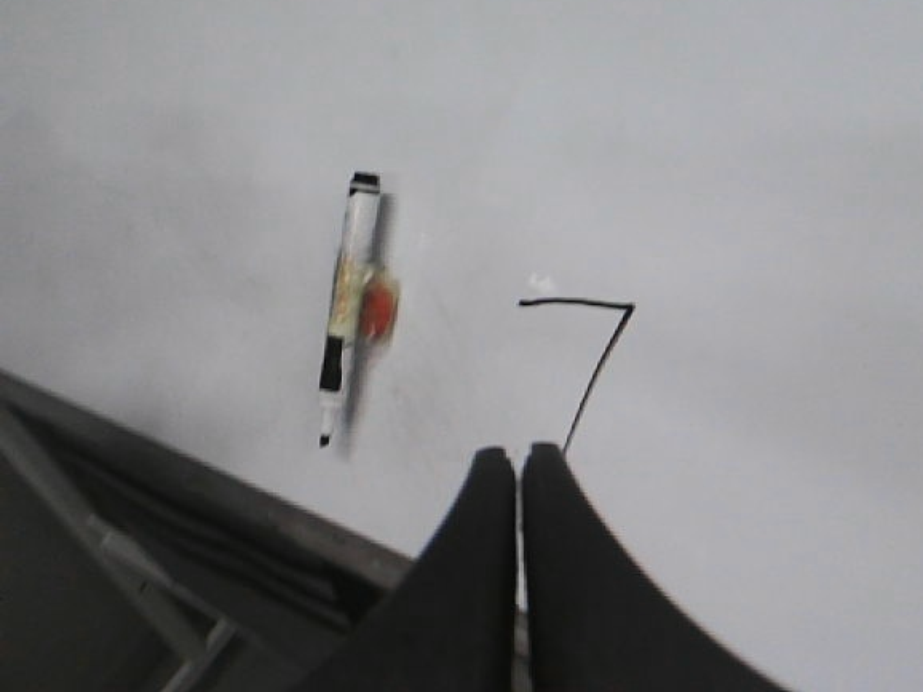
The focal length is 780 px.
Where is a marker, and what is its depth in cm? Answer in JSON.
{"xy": [353, 275], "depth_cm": 38.5}
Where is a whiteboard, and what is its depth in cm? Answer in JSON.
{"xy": [746, 133], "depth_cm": 30.7}
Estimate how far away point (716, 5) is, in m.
0.312
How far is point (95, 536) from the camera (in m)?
1.084
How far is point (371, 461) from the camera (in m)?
0.411
